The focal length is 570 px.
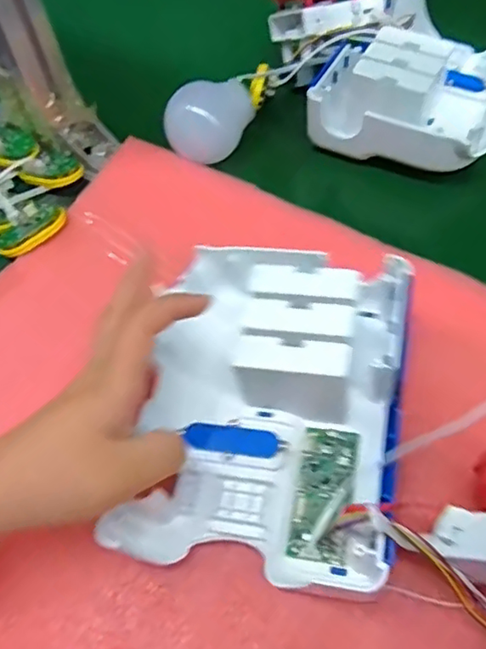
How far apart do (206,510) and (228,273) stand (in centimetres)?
14.2

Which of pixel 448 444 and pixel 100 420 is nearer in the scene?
pixel 100 420

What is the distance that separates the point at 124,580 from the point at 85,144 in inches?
13.68

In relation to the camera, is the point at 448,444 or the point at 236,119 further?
the point at 236,119

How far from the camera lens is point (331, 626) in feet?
0.902

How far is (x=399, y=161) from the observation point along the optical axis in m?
0.455

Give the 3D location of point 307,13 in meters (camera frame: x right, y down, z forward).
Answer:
(0.053, -0.251, 0.475)

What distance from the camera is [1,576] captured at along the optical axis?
0.982 feet

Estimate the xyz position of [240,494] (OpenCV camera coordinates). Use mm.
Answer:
(-1, 92, 303)

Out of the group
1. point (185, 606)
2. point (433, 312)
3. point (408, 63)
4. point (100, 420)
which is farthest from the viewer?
point (408, 63)

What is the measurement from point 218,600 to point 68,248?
0.883 feet

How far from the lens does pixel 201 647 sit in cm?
27.4

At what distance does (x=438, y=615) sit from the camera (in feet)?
0.904

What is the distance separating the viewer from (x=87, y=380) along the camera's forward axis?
0.861 ft

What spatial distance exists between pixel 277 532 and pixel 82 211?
0.285 metres

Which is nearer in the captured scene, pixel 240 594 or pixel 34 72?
pixel 240 594

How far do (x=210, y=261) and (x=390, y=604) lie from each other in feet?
0.716

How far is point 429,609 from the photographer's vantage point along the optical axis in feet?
0.909

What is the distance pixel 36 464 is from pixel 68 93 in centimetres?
33.5

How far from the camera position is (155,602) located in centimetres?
28.9

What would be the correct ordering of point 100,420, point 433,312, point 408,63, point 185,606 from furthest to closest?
point 408,63 > point 433,312 > point 185,606 > point 100,420

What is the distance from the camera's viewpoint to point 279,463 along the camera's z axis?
0.308 meters

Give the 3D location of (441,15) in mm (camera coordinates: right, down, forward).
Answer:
(219, -339, 638)
